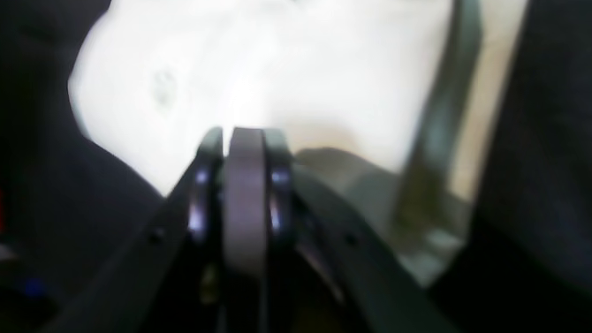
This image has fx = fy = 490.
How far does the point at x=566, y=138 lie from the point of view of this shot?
about 13.1 cm
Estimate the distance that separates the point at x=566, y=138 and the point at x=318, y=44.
about 7.3 cm
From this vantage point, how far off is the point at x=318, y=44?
about 15.4 cm
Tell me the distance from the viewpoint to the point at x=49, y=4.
about 35.9 cm
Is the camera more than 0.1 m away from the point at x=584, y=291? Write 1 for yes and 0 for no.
1
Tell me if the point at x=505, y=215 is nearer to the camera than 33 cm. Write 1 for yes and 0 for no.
1
